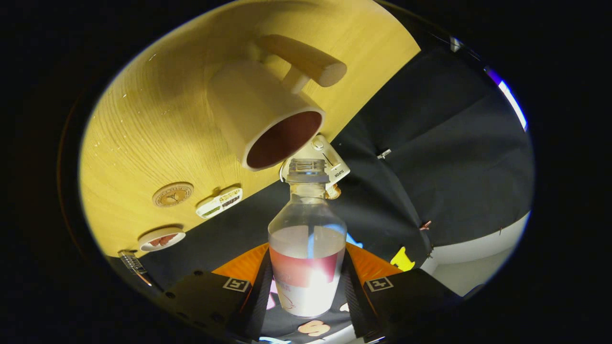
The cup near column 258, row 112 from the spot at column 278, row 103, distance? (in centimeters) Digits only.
1.2

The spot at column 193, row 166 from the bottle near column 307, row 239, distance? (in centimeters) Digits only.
22.3

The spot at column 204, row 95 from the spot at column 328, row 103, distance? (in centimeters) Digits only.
28.8

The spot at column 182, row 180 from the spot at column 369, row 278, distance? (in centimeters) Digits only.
28.9

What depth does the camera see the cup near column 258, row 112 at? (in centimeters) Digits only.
7.4

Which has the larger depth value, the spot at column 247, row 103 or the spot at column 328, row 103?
spot at column 328, row 103

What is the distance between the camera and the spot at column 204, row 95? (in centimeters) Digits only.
11.2

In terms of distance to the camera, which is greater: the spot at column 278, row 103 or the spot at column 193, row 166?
spot at column 193, row 166

